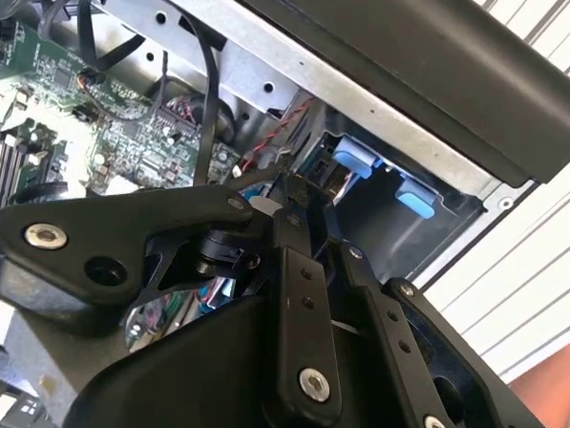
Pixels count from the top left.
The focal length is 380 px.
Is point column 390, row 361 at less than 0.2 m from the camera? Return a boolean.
true
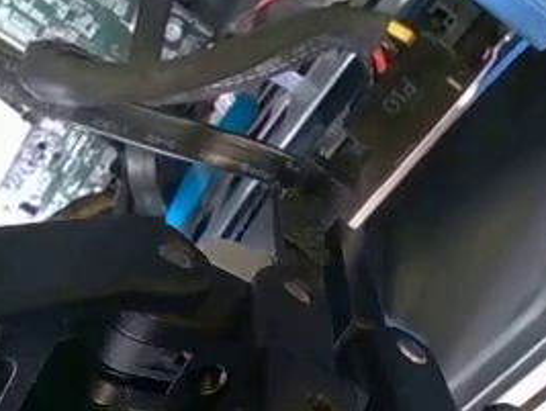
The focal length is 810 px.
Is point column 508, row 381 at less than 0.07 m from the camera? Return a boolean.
false
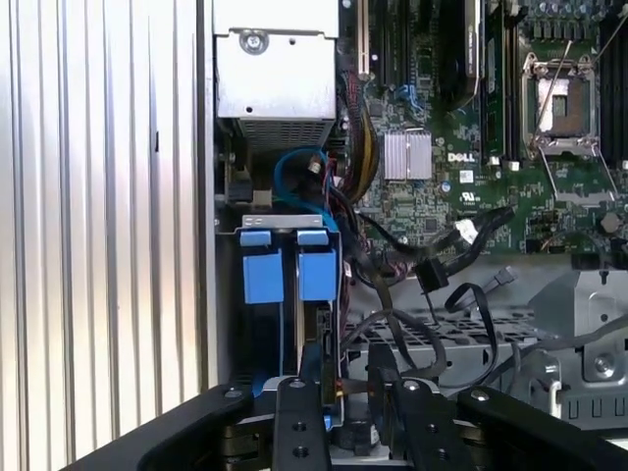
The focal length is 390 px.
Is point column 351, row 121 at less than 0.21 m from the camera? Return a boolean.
false
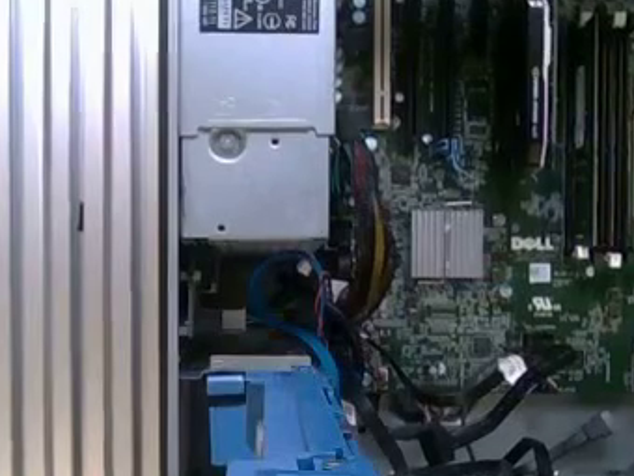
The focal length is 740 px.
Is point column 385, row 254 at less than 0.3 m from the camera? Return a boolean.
false
